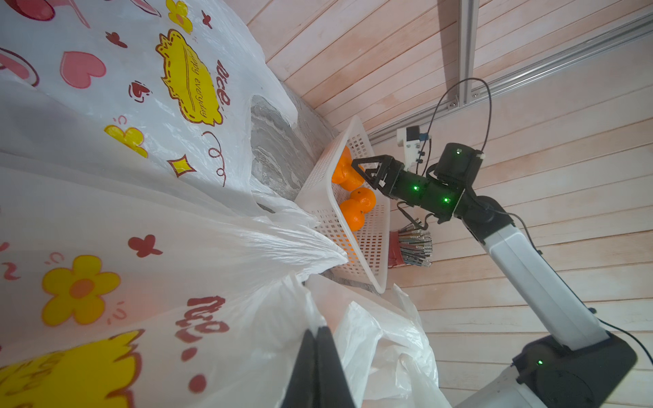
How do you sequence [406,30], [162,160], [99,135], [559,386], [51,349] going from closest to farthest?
[51,349] < [99,135] < [162,160] < [559,386] < [406,30]

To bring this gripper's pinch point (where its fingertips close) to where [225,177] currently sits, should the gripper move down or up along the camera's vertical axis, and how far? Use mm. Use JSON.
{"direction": "up", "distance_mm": 87}

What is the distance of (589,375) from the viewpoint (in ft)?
1.020

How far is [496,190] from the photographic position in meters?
0.667

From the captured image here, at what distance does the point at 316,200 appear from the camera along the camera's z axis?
37.1 cm

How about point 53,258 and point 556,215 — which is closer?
point 53,258

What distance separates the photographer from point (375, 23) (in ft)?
1.525

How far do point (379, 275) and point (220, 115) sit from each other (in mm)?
391

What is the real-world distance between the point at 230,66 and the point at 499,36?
62.0cm

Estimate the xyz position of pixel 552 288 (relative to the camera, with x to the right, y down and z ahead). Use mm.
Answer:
(346, 111, 340)

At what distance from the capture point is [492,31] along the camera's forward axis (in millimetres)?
527

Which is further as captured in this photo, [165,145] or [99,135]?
[165,145]

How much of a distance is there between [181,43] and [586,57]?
92.9cm

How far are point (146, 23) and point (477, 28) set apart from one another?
2.083 ft

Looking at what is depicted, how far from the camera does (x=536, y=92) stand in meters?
0.640

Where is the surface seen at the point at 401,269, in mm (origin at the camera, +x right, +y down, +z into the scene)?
(275, 193, 778)

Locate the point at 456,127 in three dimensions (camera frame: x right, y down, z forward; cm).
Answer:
(43.5, -24.2, 72.9)

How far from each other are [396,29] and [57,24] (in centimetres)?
52.6

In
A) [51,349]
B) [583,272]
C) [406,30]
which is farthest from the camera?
[583,272]

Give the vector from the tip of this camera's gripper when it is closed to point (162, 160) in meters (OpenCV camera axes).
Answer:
(-0.154, -0.094, 0.128)

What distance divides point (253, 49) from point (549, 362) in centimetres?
64.2

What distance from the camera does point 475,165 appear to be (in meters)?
0.403

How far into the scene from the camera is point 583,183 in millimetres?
581

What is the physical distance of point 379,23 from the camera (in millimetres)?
466

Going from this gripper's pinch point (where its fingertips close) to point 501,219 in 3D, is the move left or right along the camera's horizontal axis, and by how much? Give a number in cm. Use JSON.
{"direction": "right", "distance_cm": 29.7}

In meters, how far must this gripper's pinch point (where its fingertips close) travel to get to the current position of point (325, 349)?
0.017

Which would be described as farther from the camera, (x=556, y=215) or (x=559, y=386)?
(x=556, y=215)
